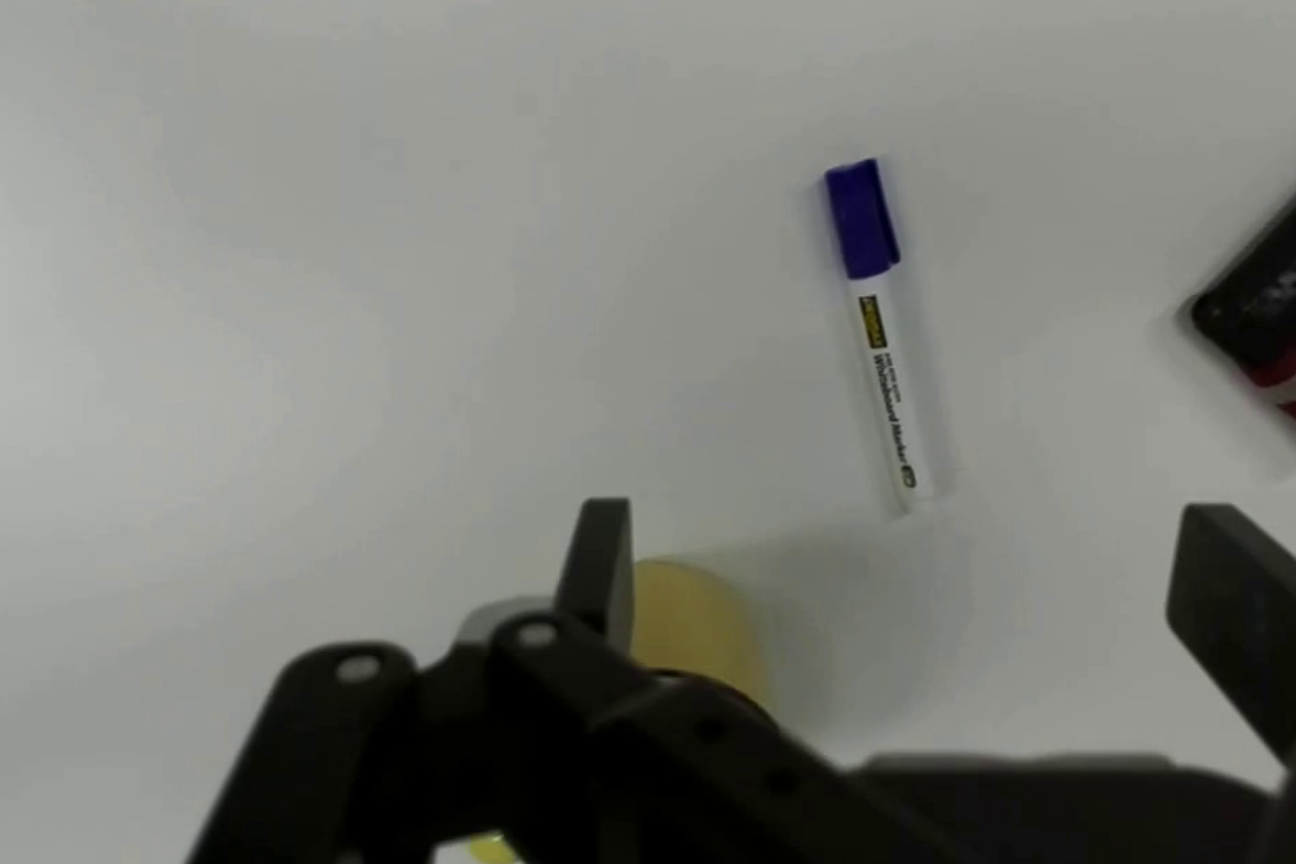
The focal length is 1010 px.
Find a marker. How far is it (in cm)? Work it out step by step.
Pixel: (851, 183)
Endpoints: (851, 164), (922, 505)
Apparent size = sqrt((922 - 851)**2 + (505 - 164)**2) = 348 px
Real size ~ 12.9 cm
Distance = focal length * real size / apparent size = 1010 * 12.9 / 348 = 37.4 cm
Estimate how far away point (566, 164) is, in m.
0.34
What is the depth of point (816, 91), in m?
0.34
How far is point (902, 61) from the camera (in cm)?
33.9
